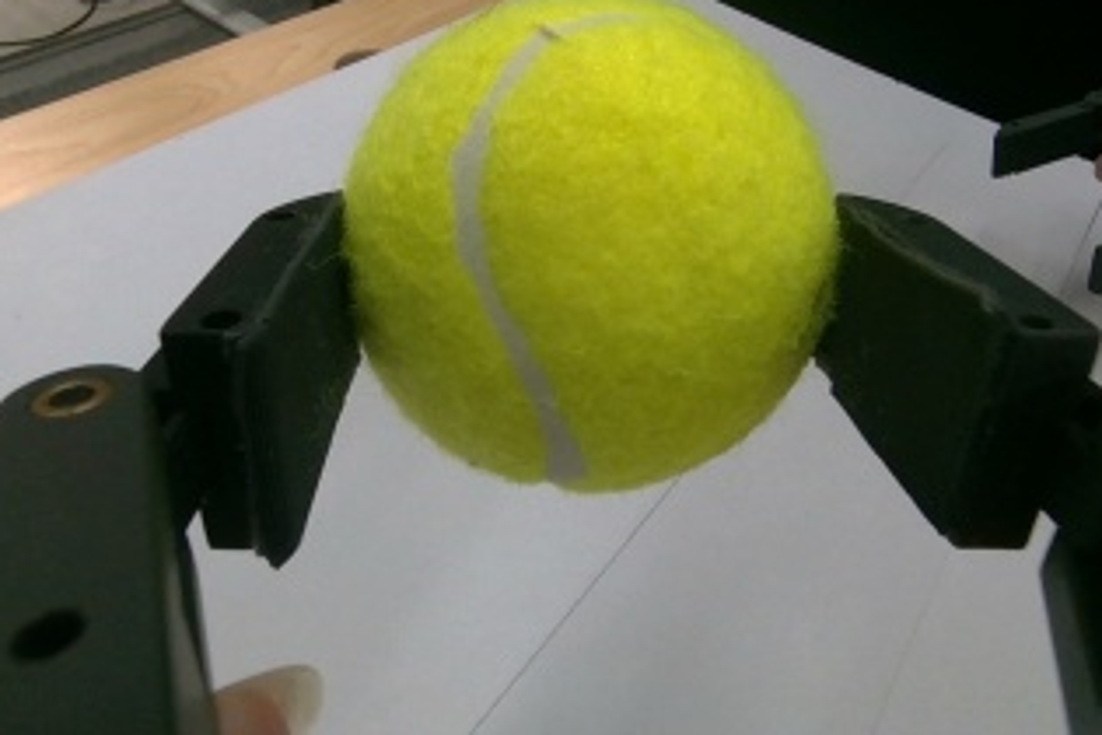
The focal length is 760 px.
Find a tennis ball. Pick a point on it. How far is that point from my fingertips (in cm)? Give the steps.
Where the fingertips would meet: at (572, 282), depth ≈ 10.8 cm
Tennis ball: at (592, 222), depth ≈ 7.0 cm
Ahead = object depth - fingertip depth = 7.0 - 10.8 = -3.8 cm
Right of the fingertips ≈ 0.0 cm
Down from the fingertips ≈ -0.4 cm
Straight-line distance = sqrt(ahead^2 + right^2 + down^2) = sqrt((-3.8)^2 + 0.0^2 + (-0.4)^2) = 3.8 cm
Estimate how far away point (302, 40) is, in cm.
50.8
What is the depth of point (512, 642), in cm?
23.4
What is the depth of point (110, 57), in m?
1.664
